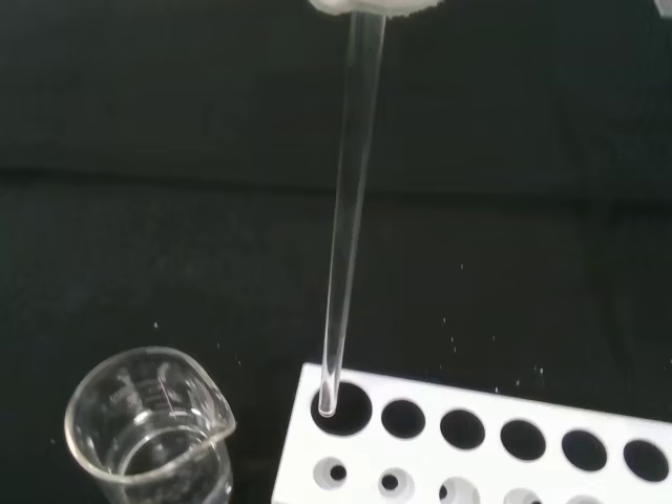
Prompt: Can you tell if point (255, 218) is more than 0.27 m away from the camera? Reply YES or NO.
Response: YES

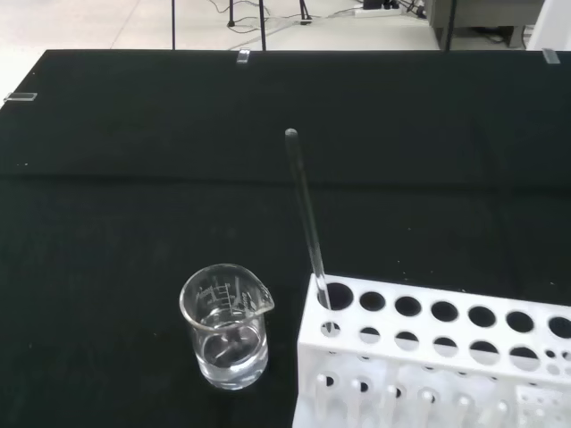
Prompt: Can you tell if point (116, 140) is more than 0.6 m away from the camera? Reply YES or NO.
Response: YES

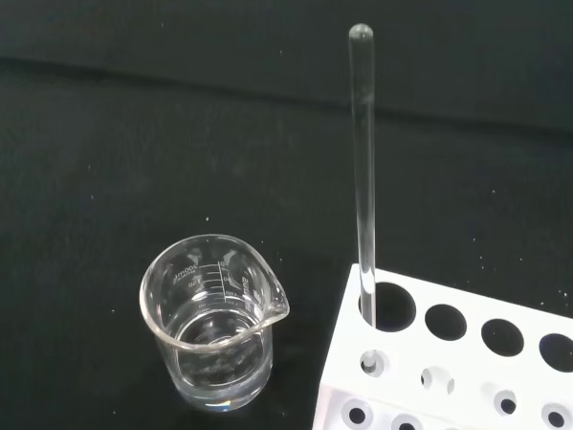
Prompt: Can you tell if point (371, 250) is more than 0.66 m away from the camera? Reply YES or NO.
Response: NO

